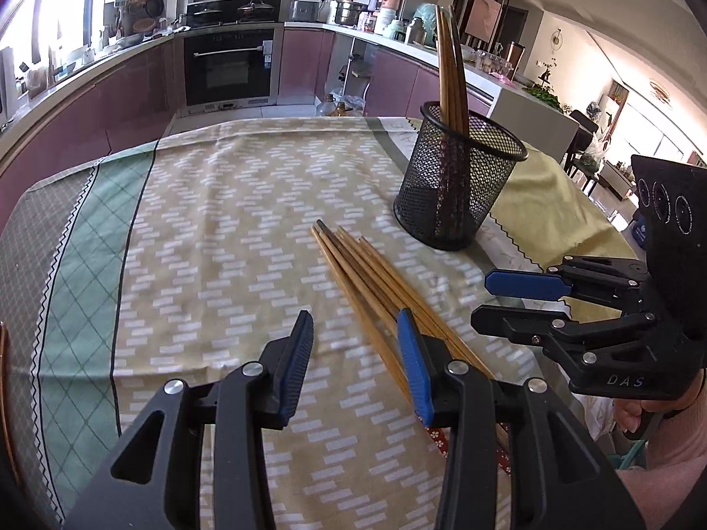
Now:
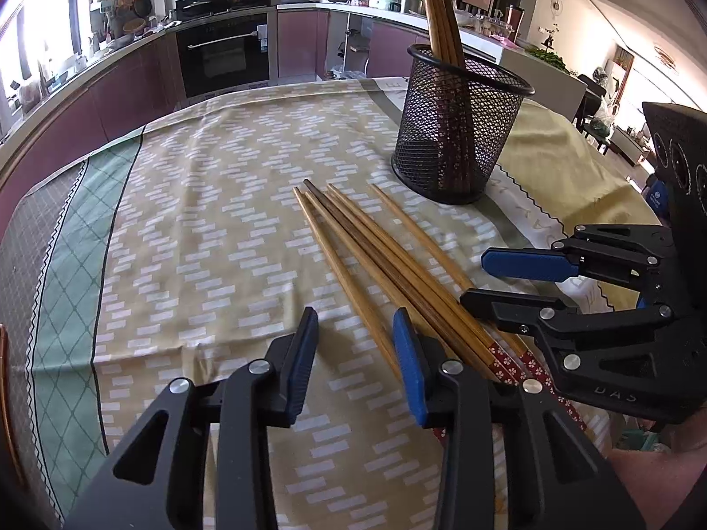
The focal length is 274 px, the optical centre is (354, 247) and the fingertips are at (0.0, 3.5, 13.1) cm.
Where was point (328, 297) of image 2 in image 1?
[339, 329]
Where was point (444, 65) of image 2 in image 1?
[451, 131]
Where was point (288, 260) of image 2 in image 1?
[304, 295]
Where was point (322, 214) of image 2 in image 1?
[334, 254]
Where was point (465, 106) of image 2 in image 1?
[465, 167]
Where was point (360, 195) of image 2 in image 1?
[366, 239]
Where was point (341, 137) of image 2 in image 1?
[349, 179]
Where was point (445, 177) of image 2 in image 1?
[442, 225]
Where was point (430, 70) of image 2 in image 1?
[437, 131]
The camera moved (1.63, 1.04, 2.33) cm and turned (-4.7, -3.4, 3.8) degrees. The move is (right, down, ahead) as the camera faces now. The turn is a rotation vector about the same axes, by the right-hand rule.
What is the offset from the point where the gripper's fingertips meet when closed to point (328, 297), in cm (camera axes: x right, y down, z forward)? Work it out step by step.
Same point in image 1: (339, 329)
Lens distortion: small
With the camera's turn undone = (339, 329) rotated by (4.7, 3.4, -3.8) degrees = (360, 305)
Disparity in x = 360 - 328 = 32 px
Pixels from centre = 360 - 354 = 6 px
Depth = (focal length · move right - pixels from centre · move ahead) / disparity = (274 · 1.63 - 6 · 2.33) / 32 = (446.62 - 13.98) / 32 = 432.64 / 32 = 13.5 cm
Right of the camera = (x - centre x) · depth / focal length = (328 - 354) · 13.5 / 274 = -1.3 cm
Down from the camera = (y - centre y) · depth / focal length = (297 - 247) · 13.5 / 274 = 2.5 cm
Offset = (right, down, depth) - fingertips = (-1.3, 2.5, 13.5) - (0.0, 3.5, 13.1) = (-1.3, -1.0, 0.4) cm
Between the fingers? maybe
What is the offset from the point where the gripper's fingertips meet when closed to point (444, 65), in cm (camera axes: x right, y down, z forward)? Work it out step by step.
Same point in image 1: (451, 131)
Lens distortion: too large to triangulate
Depth ≈ 11.8 cm
Right of the camera ≈ 4.8 cm
Down from the camera ≈ -9.8 cm
Offset = (right, down, depth) - fingertips = (4.8, -9.8, 11.8) - (0.0, 3.5, 13.1) = (4.8, -13.3, -1.3) cm
Between the fingers? no
